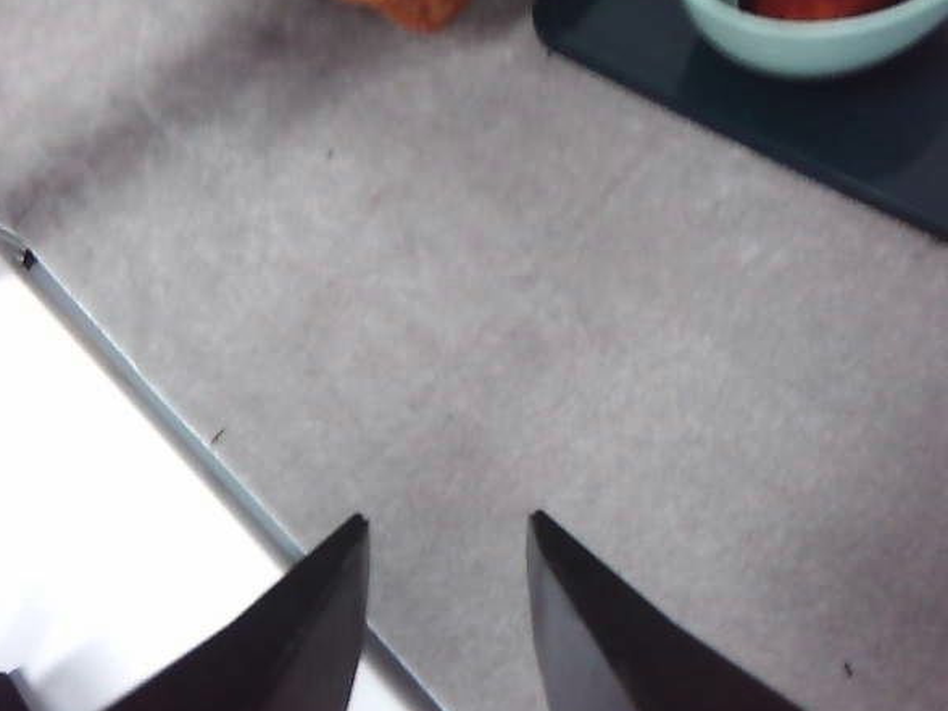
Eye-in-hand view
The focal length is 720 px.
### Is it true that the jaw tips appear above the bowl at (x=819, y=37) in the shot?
no

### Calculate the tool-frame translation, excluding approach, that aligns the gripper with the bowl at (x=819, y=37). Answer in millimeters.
right 127, up 86

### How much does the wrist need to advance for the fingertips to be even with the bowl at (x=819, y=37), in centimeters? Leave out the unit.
16.7

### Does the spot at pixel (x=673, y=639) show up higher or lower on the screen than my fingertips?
lower

